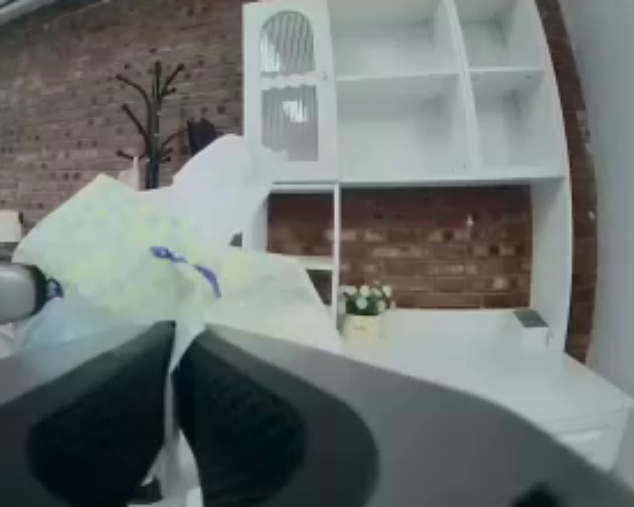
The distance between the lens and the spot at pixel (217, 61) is 1403 mm.
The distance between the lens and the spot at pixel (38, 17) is 1464 mm.
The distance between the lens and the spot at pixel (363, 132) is 1314 mm.
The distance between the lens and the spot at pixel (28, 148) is 1552 mm.
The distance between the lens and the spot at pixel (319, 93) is 1056 mm.
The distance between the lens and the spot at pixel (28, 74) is 1512 mm.
